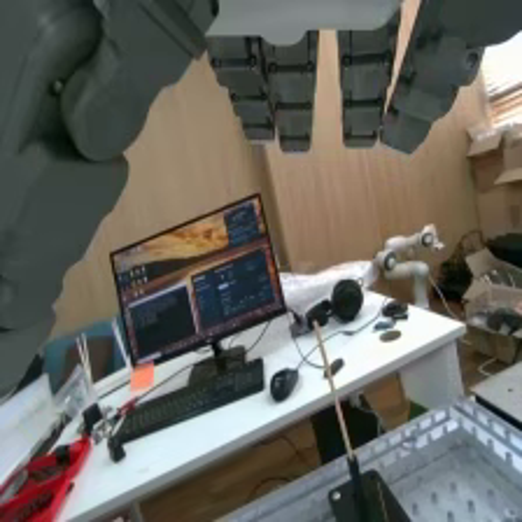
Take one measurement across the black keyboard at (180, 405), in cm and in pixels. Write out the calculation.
Actual size ≈ 41.8 cm
Edge pixels: (119, 429), (263, 373)
Size in pixels = √((263 - 119)² + (429 - 373)²) = 155 px
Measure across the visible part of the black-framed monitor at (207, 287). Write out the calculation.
Actual size ≈ 51.5 cm
Edge pixels: (122, 307), (277, 272)
Size in pixels = √((277 - 122)² + (307 - 272)²) = 159 px
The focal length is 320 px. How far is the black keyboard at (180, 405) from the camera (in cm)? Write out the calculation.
Distance from the camera = focal length × actual size / size in pixels = 320 × 41.8 / 155 = 86.3 cm
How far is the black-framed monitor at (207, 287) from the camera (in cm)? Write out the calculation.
Distance from the camera = focal length × actual size / size in pixels = 320 × 51.5 / 159 = 103.6 cm
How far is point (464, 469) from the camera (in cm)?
36.8
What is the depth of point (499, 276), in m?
2.246
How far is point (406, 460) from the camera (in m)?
0.406
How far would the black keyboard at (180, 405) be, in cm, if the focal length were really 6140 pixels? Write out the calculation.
Distance from the camera = focal length × actual size / size in pixels = 6140 × 41.8 / 155 = 1655.8 cm
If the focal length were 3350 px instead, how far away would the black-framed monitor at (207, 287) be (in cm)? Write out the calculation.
Distance from the camera = focal length × actual size / size in pixels = 3350 × 51.5 / 159 = 1085.1 cm
